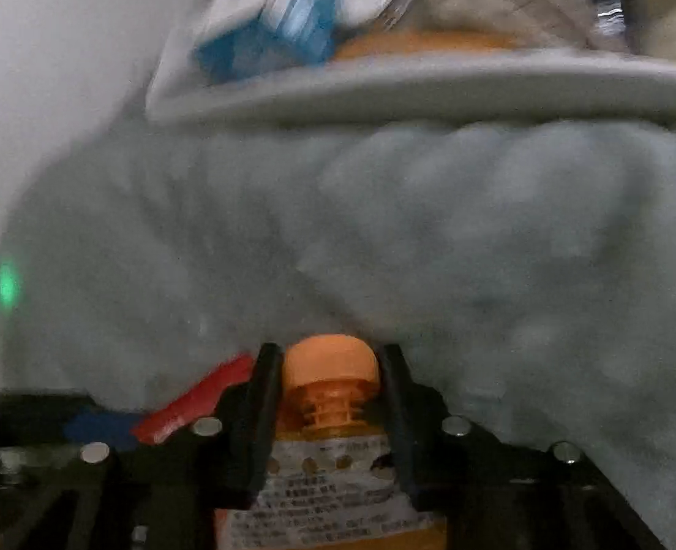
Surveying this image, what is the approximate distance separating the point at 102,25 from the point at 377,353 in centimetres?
53.4

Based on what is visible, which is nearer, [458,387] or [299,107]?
[458,387]

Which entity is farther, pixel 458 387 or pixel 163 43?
pixel 163 43

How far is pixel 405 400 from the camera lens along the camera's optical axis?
0.091m

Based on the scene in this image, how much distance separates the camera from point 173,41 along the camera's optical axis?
161 millimetres

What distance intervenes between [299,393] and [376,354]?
0.026 meters

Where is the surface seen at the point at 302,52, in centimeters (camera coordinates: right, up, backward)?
(-1.6, 10.3, -15.2)

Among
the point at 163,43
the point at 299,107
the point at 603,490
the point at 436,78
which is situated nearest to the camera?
the point at 603,490

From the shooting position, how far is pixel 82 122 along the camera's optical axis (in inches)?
14.69

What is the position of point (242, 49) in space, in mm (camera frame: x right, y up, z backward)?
(-47, 110, -157)

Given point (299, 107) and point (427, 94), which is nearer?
point (427, 94)

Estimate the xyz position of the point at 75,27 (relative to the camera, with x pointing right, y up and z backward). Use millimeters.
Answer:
(-340, 315, -316)

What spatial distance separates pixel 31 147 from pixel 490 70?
491 mm

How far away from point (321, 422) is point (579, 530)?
0.072m

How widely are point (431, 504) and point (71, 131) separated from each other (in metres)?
0.518

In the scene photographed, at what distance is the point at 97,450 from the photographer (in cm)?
6.3

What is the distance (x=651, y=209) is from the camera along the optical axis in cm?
6.5

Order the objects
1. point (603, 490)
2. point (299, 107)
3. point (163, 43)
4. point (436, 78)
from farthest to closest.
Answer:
point (163, 43) > point (299, 107) > point (436, 78) > point (603, 490)

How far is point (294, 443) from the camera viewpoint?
97 millimetres

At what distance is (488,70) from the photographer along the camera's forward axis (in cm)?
8.6

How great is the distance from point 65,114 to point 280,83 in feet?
1.364

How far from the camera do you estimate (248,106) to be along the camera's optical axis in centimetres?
13.8

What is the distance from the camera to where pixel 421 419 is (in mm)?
84
